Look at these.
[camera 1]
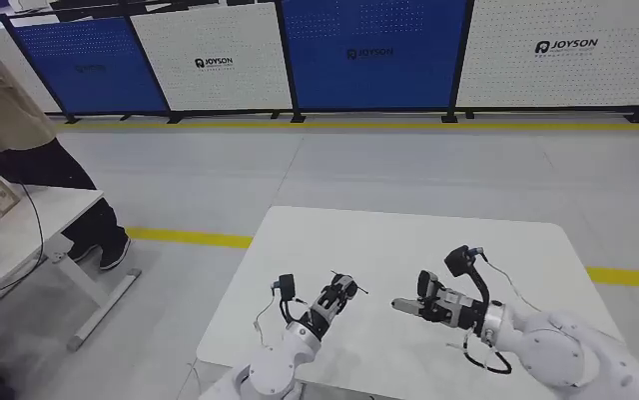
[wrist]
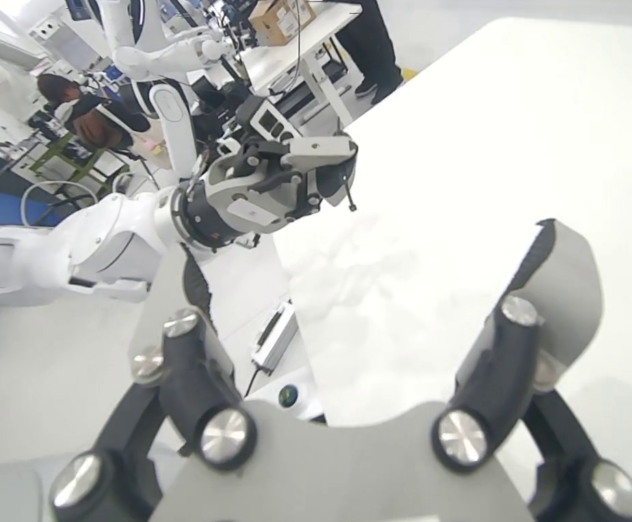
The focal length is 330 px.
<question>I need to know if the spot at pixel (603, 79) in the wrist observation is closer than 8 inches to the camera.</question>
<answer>nope</answer>
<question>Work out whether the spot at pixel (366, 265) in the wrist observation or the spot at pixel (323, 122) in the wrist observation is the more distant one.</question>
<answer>The spot at pixel (323, 122) in the wrist observation is deeper.</answer>
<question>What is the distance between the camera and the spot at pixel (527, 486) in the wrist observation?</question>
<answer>8.2 inches from the camera.</answer>
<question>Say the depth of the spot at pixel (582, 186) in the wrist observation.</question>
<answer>That's 10.6 inches.</answer>
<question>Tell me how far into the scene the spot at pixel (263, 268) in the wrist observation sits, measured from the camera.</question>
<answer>About 65.4 inches.</answer>
